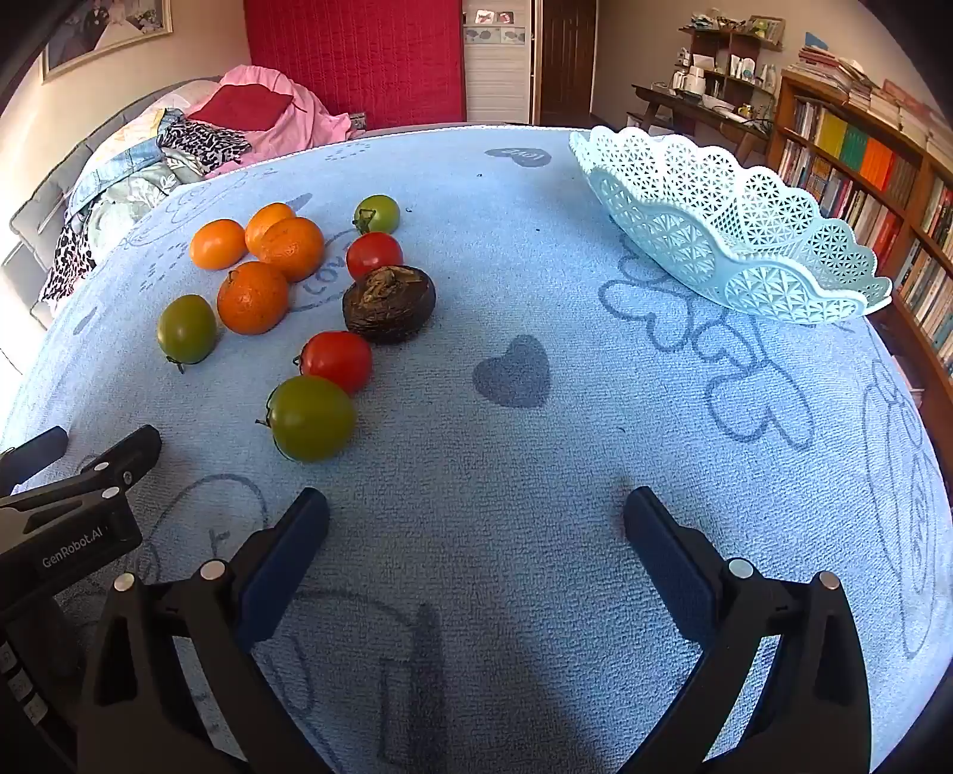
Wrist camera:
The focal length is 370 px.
For the green tomato at pixel (313, 415) to get to the lattice basket at pixel (746, 240), it must be dragged across the image to the right.
Given the location of the red tomato at pixel (372, 251), the move that brings the green tomato at pixel (313, 415) there in camera terms is 0 inches right, 3 inches up and 2 inches forward.
In this photo, the way the lattice basket at pixel (746, 240) must go, left or right, to reach the dark brown fruit at pixel (388, 305) is left.
Considering only the image's vertical axis, the way the green tomato at pixel (313, 415) lies from the lattice basket at pixel (746, 240) is down.
